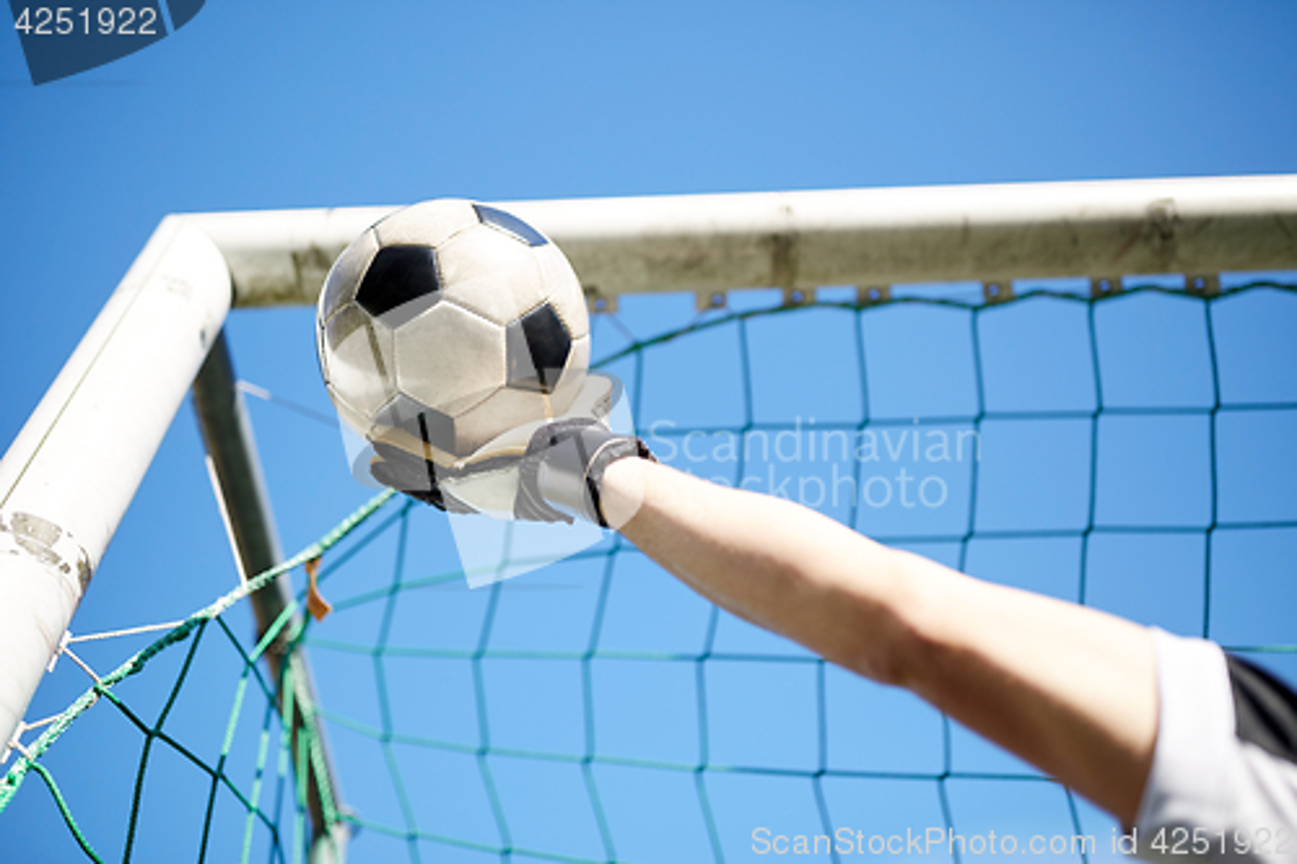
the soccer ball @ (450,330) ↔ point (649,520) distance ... 32 cm
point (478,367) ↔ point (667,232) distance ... 39 cm
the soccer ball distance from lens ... 95 cm
